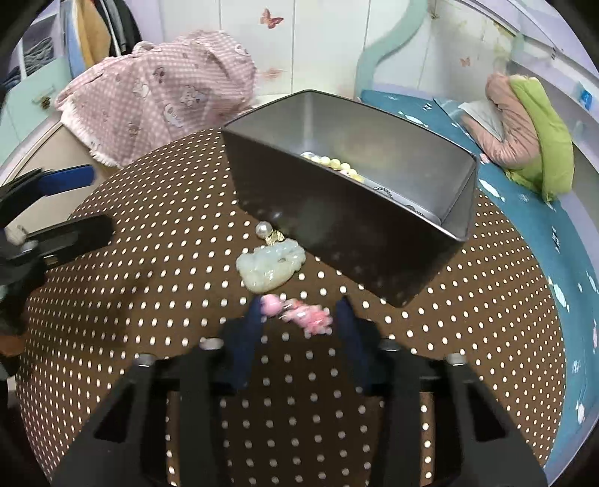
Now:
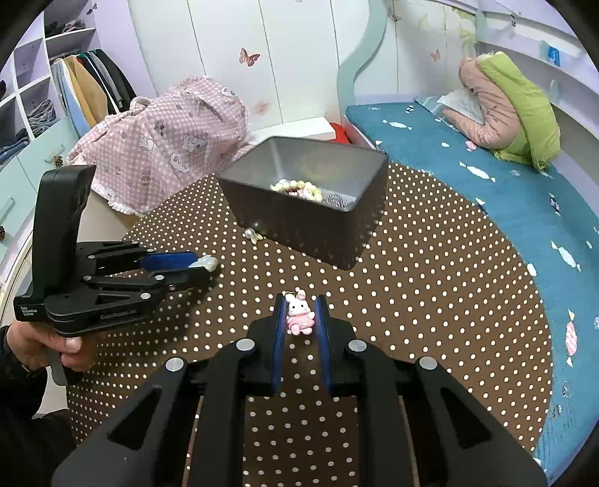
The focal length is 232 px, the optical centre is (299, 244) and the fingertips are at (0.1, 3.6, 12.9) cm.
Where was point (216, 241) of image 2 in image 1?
[205, 212]
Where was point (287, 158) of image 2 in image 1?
[321, 124]
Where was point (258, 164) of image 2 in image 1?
[282, 123]
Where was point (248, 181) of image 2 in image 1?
[268, 141]
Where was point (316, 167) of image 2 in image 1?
[355, 145]
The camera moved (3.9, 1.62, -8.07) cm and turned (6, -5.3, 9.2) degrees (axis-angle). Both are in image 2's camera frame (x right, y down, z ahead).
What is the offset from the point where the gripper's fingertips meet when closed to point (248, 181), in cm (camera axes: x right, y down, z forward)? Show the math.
Match in image 1: (268, 141)
Lens distortion: small
With the camera's turn undone = (268, 141) rotated by (-6, 5.3, -9.2) degrees = (277, 174)
Disparity in x = 277 - 248 = 29 px
Pixels from centre = 277 - 299 = -22 px
Depth = (focal length · move right - pixels from centre · move ahead) / disparity = (232 · 3.9 - (-22) · (-8.07)) / 29 = (904.8 - 177.54) / 29 = 727.26 / 29 = 25.1 cm
Right of the camera ≈ -5.8 cm
Down from the camera ≈ -7.1 cm
Offset = (right, down, depth) - fingertips = (-5.8, -7.1, 25.1) - (0.1, 3.6, 12.9) = (-5.9, -10.7, 12.2) cm
If I closed now, would that point be between the fingertips? no
